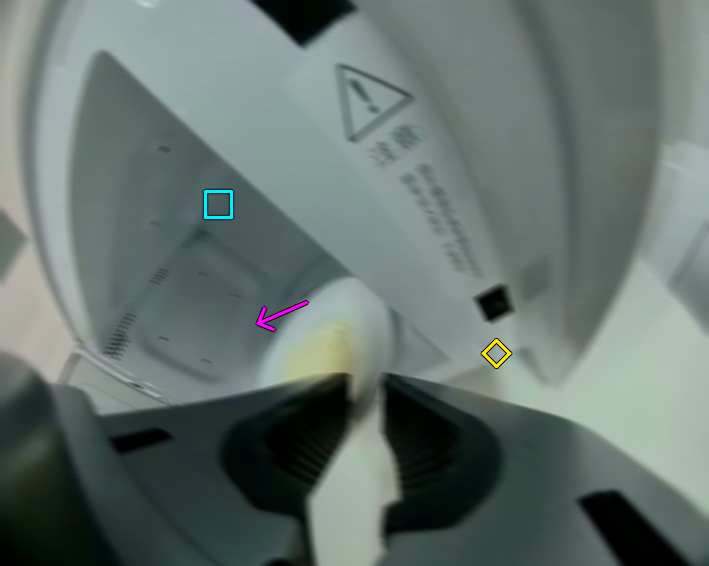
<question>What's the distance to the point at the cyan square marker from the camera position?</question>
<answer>Approx. 29.0 centimeters.</answer>
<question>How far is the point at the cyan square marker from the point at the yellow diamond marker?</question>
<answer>Approx. 39.4 centimeters.</answer>
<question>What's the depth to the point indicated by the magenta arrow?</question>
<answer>Approx. 32.9 centimeters.</answer>
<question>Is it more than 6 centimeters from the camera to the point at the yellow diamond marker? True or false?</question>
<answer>True.</answer>
